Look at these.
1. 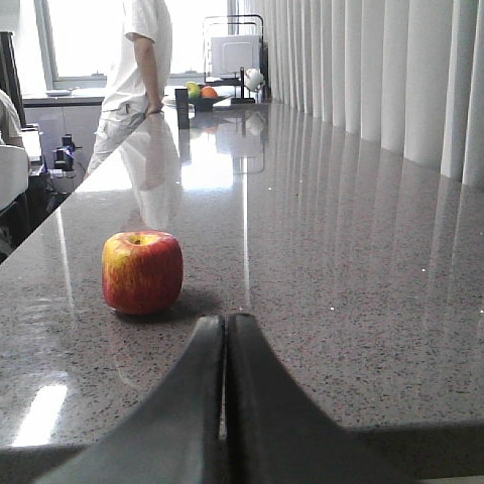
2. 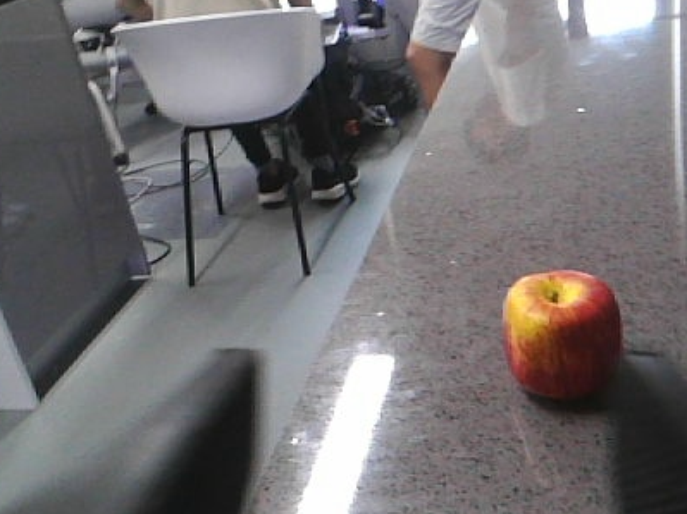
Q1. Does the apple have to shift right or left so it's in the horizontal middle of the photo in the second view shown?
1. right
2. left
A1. 2

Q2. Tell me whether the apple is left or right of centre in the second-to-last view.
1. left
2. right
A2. 1

